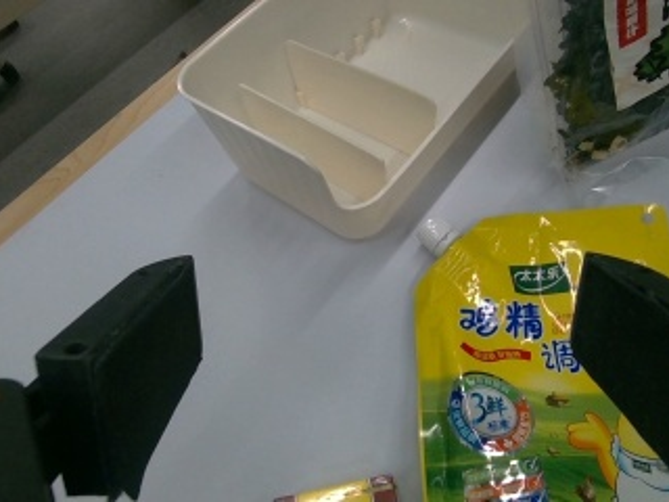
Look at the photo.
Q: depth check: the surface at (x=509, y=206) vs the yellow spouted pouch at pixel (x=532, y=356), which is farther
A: surface at (x=509, y=206)
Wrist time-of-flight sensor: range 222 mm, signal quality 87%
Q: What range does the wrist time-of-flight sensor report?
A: The wrist time-of-flight sensor reports a range of 222 mm.
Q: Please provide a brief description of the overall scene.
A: A pale work surface holds a cream divided container, a yellow and green package with a white cap, and a clear package with dark contents at the upper right. A small wrapped item is partly visible at the bottom edge. Two black gripper fingers extend into view from the left and right.
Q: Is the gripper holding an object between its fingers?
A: No, the gripper is not holding anything between its fingers.
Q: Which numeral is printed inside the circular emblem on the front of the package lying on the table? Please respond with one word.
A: Three
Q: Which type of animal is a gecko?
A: A reptile, specifically a lizard
